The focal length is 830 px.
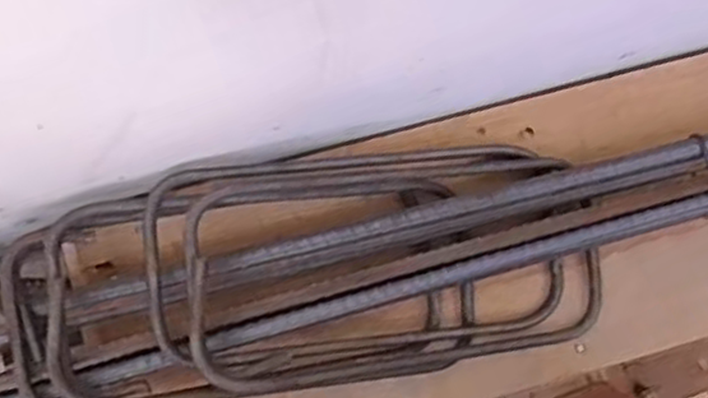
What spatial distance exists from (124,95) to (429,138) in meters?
0.220

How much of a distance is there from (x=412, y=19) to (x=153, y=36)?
0.361 feet

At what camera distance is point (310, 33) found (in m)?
0.342

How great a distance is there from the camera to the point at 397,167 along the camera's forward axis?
1.653 ft

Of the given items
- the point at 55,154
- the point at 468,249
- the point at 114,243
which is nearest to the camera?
the point at 55,154

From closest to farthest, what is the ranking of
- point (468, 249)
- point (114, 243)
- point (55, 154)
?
point (55, 154) → point (468, 249) → point (114, 243)

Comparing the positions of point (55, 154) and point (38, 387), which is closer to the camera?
point (55, 154)

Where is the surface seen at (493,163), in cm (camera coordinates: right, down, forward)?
(8.6, -2.2, 50.2)

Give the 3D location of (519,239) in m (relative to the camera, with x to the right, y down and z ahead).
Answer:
(0.100, 0.024, 0.489)

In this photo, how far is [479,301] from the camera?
0.526 meters

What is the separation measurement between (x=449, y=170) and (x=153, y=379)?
0.217m

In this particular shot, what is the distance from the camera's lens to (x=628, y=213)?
0.481 metres

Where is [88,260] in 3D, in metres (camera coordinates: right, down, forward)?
(-0.167, 0.039, 0.561)

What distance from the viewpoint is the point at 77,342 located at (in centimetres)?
56.1

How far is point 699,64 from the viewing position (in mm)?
516

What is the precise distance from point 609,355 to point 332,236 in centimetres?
19.1

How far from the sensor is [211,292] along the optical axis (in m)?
0.528

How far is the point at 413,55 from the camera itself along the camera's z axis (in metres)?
0.403

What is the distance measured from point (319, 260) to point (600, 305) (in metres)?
0.179

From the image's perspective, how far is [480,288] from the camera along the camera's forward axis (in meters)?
0.528

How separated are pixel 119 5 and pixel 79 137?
13.9 cm
